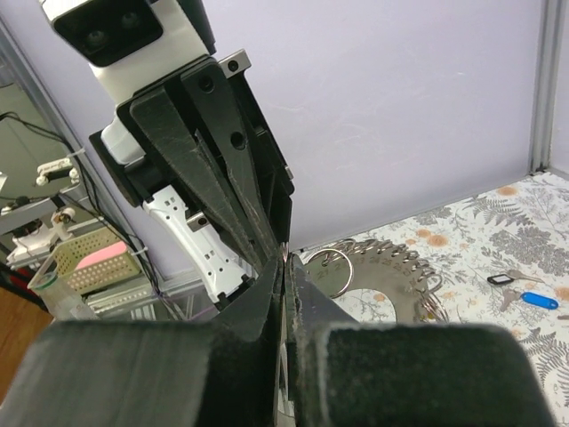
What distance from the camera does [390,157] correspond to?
32.70 inches

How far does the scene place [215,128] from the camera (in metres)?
0.180

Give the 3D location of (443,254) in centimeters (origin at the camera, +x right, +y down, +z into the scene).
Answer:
(31.3, 7.5, 69.8)

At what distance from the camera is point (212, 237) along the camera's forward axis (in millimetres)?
550

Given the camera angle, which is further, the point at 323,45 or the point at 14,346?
the point at 14,346

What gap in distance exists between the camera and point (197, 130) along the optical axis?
184 mm

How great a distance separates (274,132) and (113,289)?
60.9 cm

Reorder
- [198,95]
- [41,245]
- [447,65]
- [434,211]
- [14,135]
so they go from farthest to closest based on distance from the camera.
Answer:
1. [14,135]
2. [41,245]
3. [434,211]
4. [447,65]
5. [198,95]

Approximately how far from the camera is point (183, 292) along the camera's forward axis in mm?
860

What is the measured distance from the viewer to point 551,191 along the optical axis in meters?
0.767

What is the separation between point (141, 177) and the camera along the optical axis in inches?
20.69

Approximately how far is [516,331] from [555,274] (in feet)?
0.483

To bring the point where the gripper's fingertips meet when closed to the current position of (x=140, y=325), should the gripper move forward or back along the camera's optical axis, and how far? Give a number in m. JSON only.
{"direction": "back", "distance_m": 0.115}

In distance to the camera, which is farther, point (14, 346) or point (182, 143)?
point (14, 346)

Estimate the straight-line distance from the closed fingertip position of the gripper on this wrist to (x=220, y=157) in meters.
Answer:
0.071

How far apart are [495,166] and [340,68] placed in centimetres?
49.0

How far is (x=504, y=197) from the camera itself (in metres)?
0.796

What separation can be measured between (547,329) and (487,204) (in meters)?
0.350

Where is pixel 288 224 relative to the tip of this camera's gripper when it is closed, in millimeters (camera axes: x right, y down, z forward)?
(1, -14, 67)

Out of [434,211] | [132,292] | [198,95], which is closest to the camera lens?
[198,95]

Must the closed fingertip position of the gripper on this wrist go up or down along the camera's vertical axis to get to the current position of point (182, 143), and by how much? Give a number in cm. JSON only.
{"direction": "up", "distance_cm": 5.7}

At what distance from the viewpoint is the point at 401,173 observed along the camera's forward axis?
85.5 cm

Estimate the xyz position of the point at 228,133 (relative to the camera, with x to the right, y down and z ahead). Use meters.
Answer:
(-0.031, -0.044, 0.181)

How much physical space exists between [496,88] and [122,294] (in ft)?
3.412

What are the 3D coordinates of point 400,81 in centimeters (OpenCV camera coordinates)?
(24.3, -29.3, 74.6)

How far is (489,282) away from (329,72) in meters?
0.506

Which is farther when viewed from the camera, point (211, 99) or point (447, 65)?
point (447, 65)
